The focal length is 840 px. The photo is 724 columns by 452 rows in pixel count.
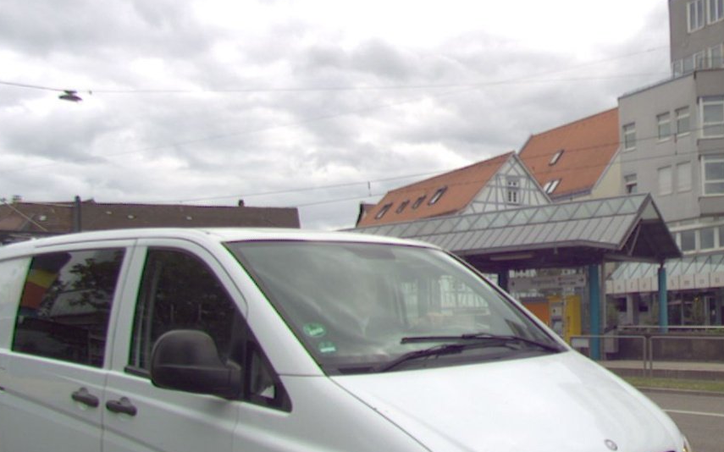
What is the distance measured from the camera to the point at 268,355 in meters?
3.53

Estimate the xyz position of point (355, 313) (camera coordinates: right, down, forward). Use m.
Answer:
(-0.03, 0.54, 5.36)

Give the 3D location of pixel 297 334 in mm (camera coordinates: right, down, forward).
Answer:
(-353, 611, 4963)

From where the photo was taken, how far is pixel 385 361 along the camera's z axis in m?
3.68

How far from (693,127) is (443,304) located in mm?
41315

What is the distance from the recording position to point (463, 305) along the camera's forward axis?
464cm

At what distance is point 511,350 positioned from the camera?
4.36 m

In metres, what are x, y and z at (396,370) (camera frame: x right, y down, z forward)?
(0.15, 0.60, 3.58)

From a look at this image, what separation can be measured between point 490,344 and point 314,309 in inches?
41.0

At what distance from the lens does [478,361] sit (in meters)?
3.93

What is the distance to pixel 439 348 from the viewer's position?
3954 millimetres

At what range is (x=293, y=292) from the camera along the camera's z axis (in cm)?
526

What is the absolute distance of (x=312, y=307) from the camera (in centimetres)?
498

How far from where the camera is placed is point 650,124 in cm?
4502

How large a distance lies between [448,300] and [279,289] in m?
1.14

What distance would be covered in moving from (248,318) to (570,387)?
117 inches
